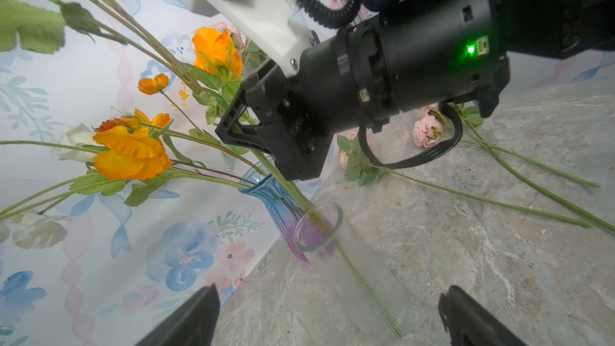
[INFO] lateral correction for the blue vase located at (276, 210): 10.1 centimetres left.
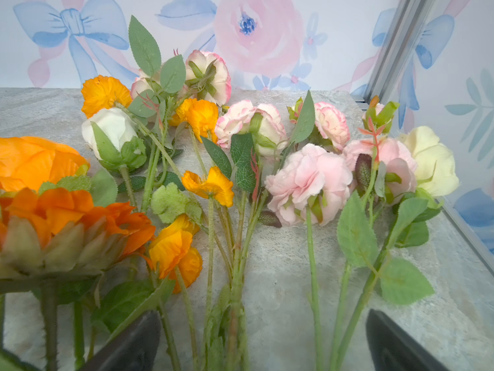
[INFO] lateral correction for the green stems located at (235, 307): 1.6 centimetres left.
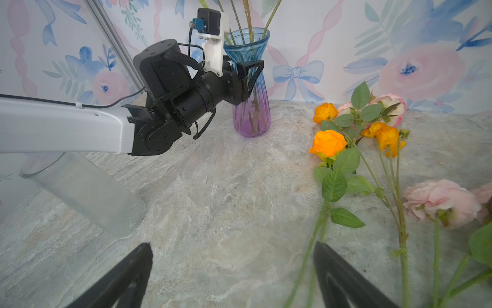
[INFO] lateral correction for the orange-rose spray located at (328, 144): 20.5 centimetres right.
